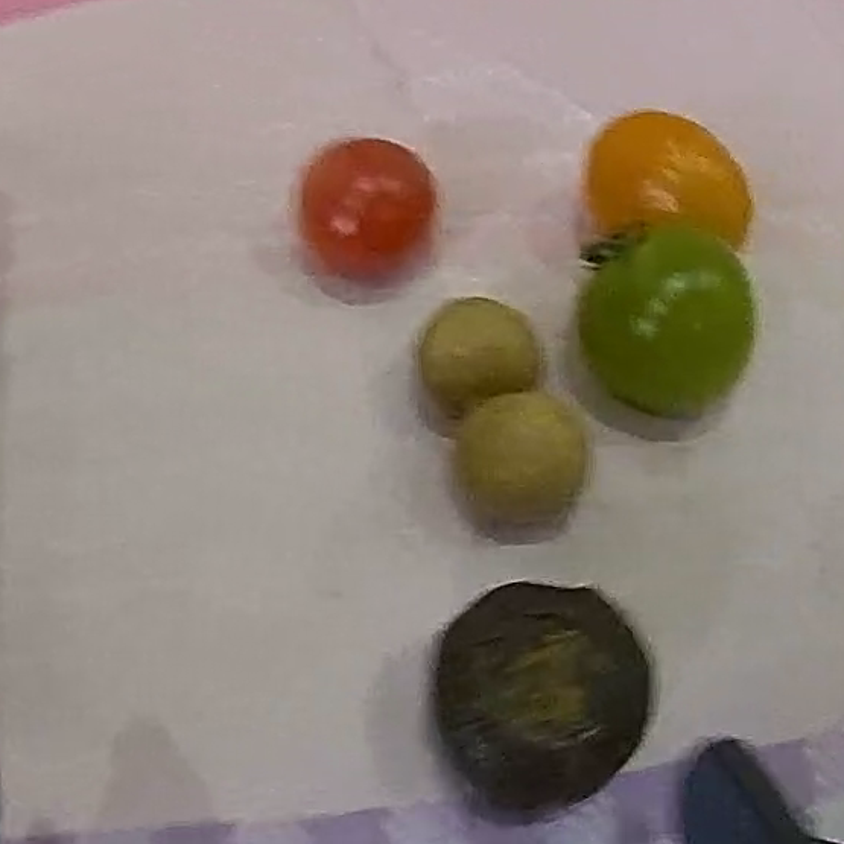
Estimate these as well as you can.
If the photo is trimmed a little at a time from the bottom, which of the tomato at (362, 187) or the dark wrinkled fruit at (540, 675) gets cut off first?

the dark wrinkled fruit

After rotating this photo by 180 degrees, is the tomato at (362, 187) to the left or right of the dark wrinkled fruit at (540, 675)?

right

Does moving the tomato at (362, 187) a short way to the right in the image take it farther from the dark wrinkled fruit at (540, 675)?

no

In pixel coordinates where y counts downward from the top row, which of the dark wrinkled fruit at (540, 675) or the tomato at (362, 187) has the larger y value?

the dark wrinkled fruit

